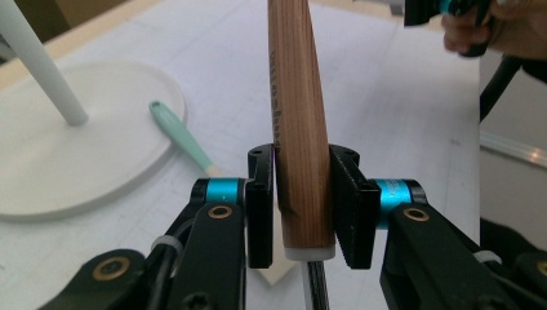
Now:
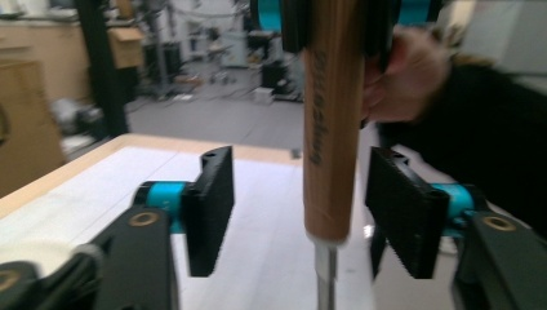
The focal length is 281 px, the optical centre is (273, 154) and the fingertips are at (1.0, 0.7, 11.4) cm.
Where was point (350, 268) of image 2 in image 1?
[454, 139]
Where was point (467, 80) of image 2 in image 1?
out of view
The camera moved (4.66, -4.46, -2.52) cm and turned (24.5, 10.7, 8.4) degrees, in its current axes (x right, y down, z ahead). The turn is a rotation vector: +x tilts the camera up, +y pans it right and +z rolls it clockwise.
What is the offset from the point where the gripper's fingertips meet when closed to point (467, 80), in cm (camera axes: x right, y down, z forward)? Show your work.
Same point in image 1: out of view, so can't triangulate
Depth by eye: about 23.0 cm
Right of the camera: about 16.1 cm
Down from the camera: about -6.1 cm
Offset = (right, down, depth) - fingertips = (16.1, -6.1, 23.0) - (1.0, 0.7, 11.4) = (15.1, -6.8, 11.6) cm
Would closing now pinch that exact spot? no
